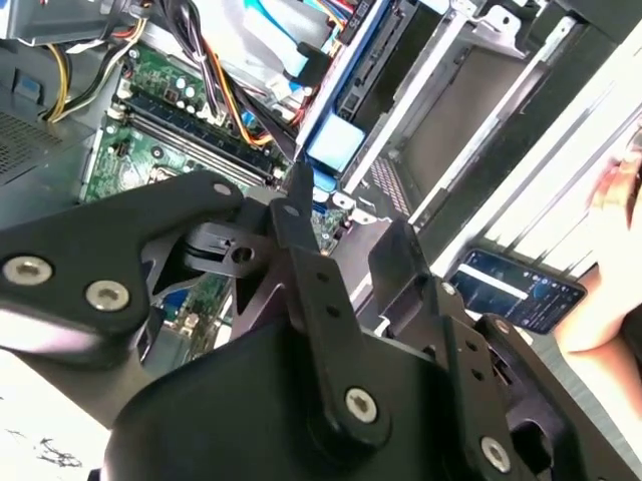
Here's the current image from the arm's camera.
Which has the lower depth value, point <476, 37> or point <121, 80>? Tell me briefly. Going with point <476, 37>.
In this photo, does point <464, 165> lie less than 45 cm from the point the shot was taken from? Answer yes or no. yes
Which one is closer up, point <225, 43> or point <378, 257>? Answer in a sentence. The nearer one is point <378, 257>.
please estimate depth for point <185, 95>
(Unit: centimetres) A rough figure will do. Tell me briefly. 34 cm from the camera.
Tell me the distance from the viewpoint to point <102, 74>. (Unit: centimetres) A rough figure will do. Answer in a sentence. Point <102, 74> sits about 33 cm away.
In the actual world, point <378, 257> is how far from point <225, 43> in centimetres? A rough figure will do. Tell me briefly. Just about 27 cm.
